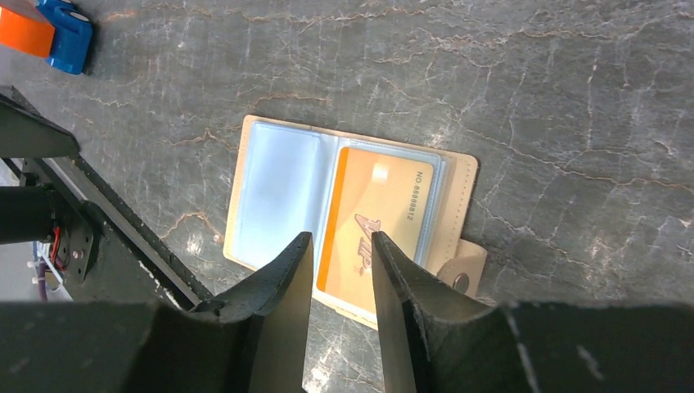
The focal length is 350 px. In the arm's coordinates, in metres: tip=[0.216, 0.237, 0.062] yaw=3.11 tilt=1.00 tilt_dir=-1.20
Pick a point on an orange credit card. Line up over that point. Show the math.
Orange credit card: pixel (381, 187)
Where the gripper would land: (393, 229)
Error right in the picture ≈ -0.003 m
Error up in the picture ≈ 0.023 m
Picture right, in the arm's axes = (cos(yaw), sin(yaw)) = (cos(3.11), sin(3.11)) = (-1.000, 0.032)
Picture up, in the arm's axes = (-sin(yaw), cos(yaw)) = (-0.032, -1.000)
Move = error right × picture right + error up × picture up = -0.003 × (-1.000, 0.032) + 0.023 × (-0.032, -1.000) = (0.002, -0.023) m
Target = tip + move = (0.216, 0.237) + (0.002, -0.023) = (0.218, 0.214) m
Length of the move = √(0.002² + (-0.023)²) = 0.023 m
Lined up to begin with (within 0.02 m)? 0.023 ≥ 0.02, so no
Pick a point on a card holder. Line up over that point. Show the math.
Card holder: pixel (319, 175)
Where the gripper would land: (393, 229)
Error right in the picture ≈ -0.043 m
Error up in the picture ≈ 0.031 m
Picture right, in the arm's axes = (cos(yaw), sin(yaw)) = (cos(3.11), sin(3.11)) = (-1.000, 0.032)
Picture up, in the arm's axes = (-sin(yaw), cos(yaw)) = (-0.032, -1.000)
Move = error right × picture right + error up × picture up = -0.043 × (-1.000, 0.032) + 0.031 × (-0.032, -1.000) = (0.042, -0.032) m
Target = tip + move = (0.216, 0.237) + (0.042, -0.032) = (0.258, 0.205) m
Length of the move = √(0.042² + (-0.032)²) = 0.053 m
Lined up to begin with (within 0.02 m)? 0.053 ≥ 0.02, so no
